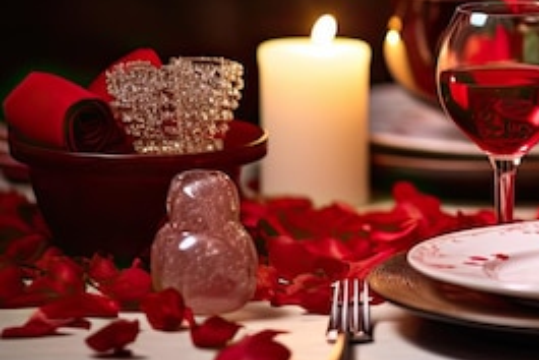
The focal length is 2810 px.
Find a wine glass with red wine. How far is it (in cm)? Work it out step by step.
Position in the image: (505, 82)
Opposite edges: (503, 222), (507, 3)
Apparent size = sqrt((507 - 503)^2 + (222 - 3)^2) = 219 px
Actual size: about 13.0 cm
Distance from the camera = focal length * actual size / apparent size = 2810 * 13.0 / 219 = 166.8 cm
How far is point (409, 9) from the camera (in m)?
2.14
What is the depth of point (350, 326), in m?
1.56
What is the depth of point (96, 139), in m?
1.75
